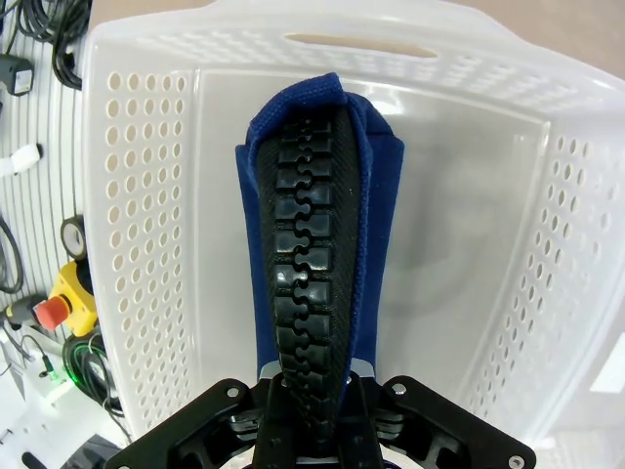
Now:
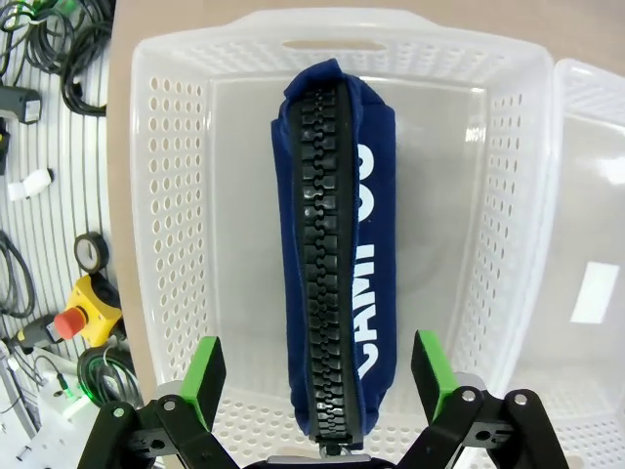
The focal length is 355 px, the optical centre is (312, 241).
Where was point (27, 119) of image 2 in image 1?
[17, 91]
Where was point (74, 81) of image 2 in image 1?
[67, 51]
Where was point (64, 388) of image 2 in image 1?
[49, 370]
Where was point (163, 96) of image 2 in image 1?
[128, 96]
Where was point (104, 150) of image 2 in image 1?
hidden
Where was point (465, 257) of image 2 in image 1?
[490, 318]
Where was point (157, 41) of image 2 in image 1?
[116, 27]
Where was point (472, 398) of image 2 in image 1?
on the gripper
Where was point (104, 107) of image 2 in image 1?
hidden
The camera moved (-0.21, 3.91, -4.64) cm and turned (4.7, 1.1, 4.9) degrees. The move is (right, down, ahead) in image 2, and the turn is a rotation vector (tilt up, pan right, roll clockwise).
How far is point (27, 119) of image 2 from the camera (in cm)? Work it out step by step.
In image 1: (17, 91)
Lens distortion: too large to triangulate
Estimated depth ≈ 38.6 cm
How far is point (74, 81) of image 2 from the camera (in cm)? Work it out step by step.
In image 1: (67, 51)
Lens distortion: too large to triangulate
Estimated depth ≈ 38.9 cm
